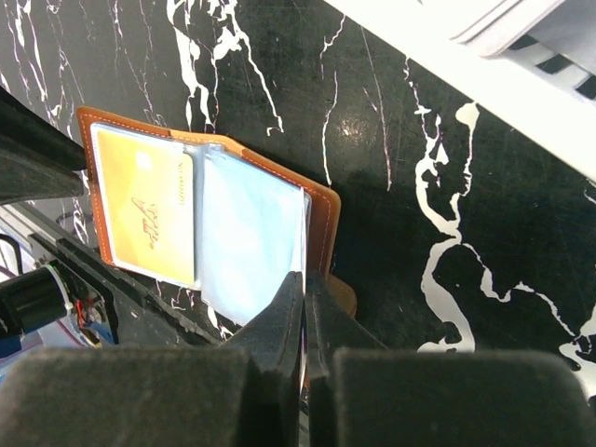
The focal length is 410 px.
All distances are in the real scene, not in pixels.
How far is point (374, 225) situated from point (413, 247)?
0.018m

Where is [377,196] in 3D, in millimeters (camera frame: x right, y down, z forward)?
(31, -11, 155)

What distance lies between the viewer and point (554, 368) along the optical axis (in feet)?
0.106

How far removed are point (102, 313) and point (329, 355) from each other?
0.409 m

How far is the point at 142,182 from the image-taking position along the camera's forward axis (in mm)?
215

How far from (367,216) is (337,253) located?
1.03 inches

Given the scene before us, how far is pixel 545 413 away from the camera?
30 millimetres

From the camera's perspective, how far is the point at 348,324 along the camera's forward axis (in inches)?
3.70

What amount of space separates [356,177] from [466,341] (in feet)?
0.248

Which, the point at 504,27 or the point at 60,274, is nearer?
the point at 504,27

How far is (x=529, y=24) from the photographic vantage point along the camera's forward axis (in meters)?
0.072

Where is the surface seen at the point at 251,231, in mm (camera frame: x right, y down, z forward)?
(-22, 4, 194)

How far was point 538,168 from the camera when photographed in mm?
115

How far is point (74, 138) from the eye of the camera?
0.326m

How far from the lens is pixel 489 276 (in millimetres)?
136

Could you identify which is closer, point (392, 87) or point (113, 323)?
point (392, 87)

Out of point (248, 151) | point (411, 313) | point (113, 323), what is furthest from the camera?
point (113, 323)

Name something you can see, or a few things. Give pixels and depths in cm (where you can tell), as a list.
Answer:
- open brown card holder (321,219): 16.9 cm
- empty clear sleeve (250,234)
- gold card (146,209): 22.3 cm
